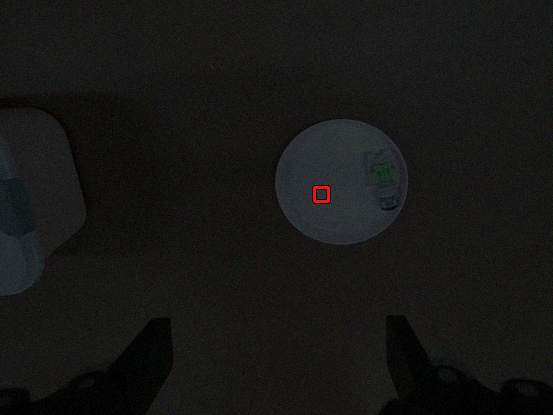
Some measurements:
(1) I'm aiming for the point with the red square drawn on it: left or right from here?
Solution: right
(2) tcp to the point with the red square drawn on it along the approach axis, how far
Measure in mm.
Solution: 371
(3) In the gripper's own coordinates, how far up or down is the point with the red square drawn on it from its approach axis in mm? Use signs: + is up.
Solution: +10
